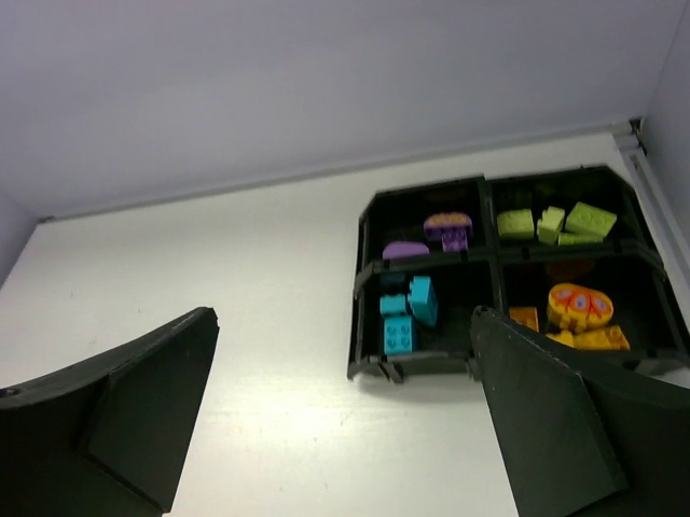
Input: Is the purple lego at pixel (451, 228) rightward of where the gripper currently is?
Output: Yep
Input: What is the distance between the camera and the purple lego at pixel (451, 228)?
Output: 558 millimetres
